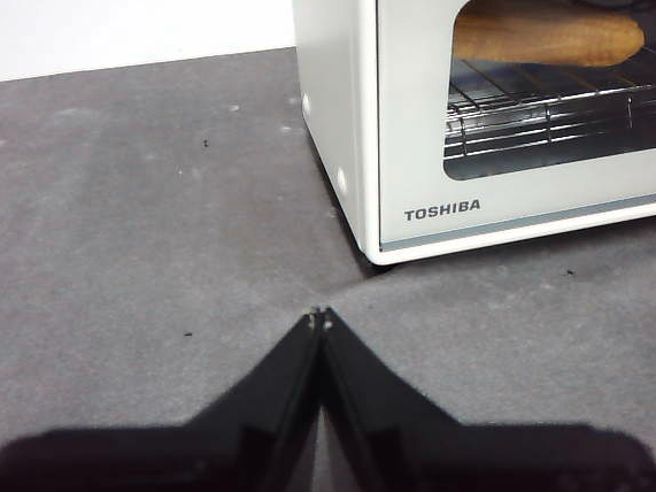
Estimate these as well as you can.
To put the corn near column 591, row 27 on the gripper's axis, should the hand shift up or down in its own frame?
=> up
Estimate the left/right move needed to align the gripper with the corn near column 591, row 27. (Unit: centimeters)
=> right by 14.6 centimeters
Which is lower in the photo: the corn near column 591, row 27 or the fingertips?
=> the fingertips
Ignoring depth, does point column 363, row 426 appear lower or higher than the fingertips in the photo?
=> lower
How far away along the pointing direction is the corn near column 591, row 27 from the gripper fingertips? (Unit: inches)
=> roughly 7.8 inches
